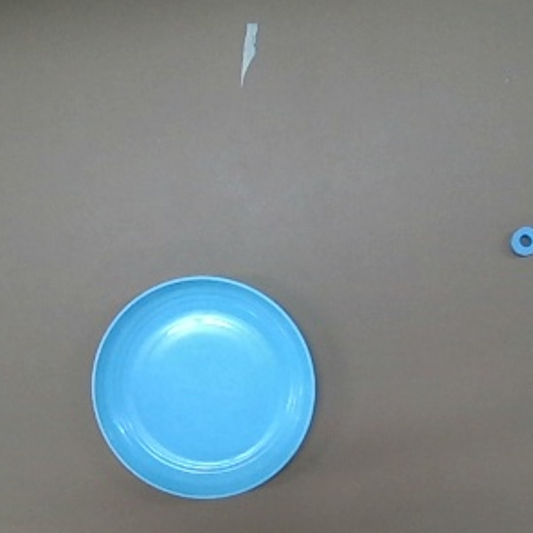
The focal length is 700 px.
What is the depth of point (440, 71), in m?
0.607
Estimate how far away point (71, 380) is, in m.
0.640
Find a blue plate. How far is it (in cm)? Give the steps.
Position in the image: (200, 375)
Edge pixels: (92, 388), (314, 388)
Size in the image = 314 - 92 = 222 px
True size ≈ 19.5 cm
Depth = focal length · true size / size in the image = 700 · 19.5 / 222 = 61.5 cm
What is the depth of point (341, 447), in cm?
63.6
